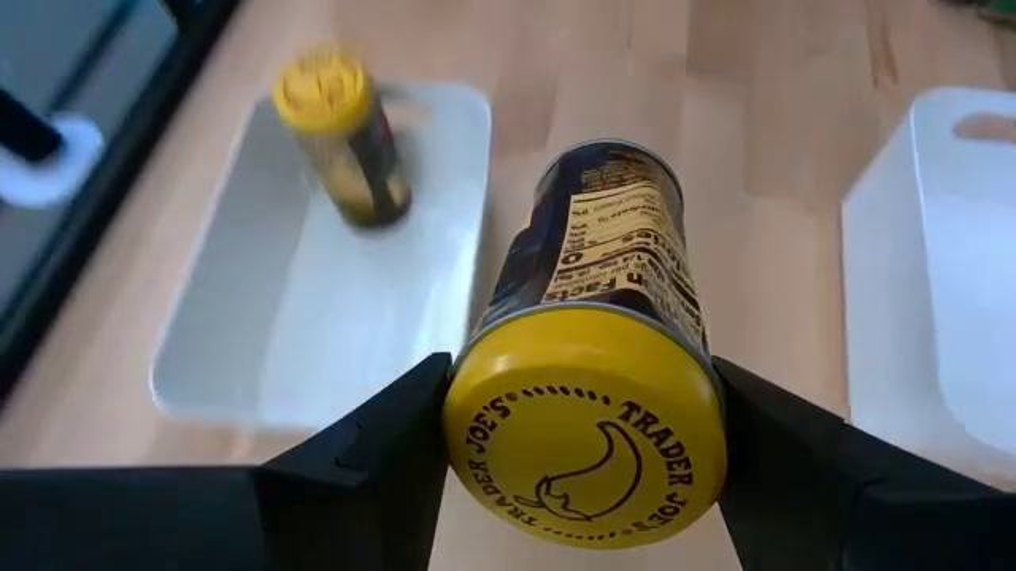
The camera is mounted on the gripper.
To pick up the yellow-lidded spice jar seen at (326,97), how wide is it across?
4.6 centimeters

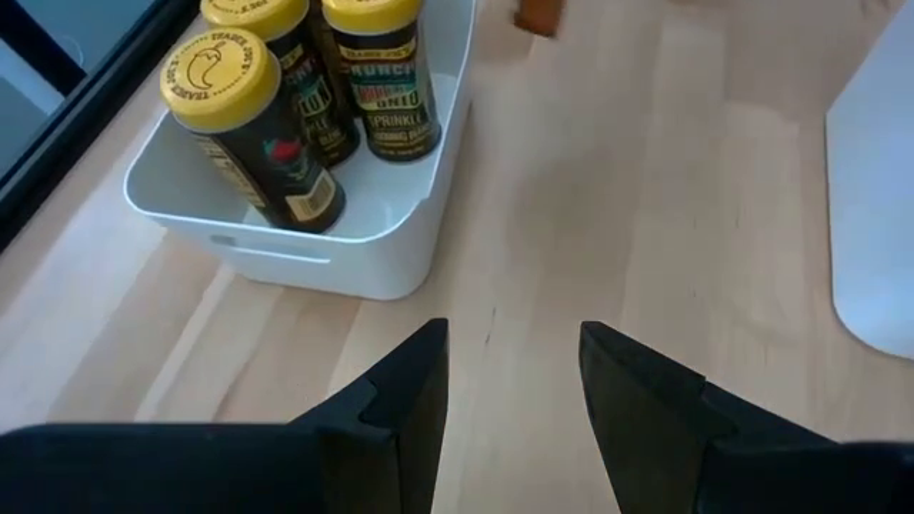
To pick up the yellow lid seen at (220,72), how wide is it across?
4.6 centimeters

